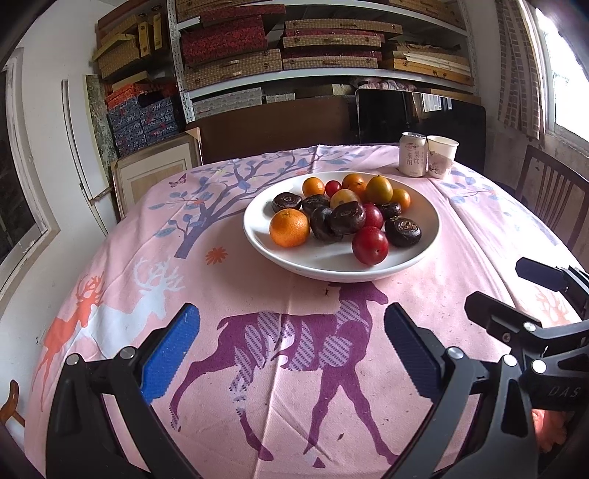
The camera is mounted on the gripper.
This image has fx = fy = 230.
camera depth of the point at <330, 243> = 27 centimetres
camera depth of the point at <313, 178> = 35 centimetres
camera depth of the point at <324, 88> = 106 centimetres
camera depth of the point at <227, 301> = 23 centimetres
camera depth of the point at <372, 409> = 12 centimetres
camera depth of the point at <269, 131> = 110 centimetres
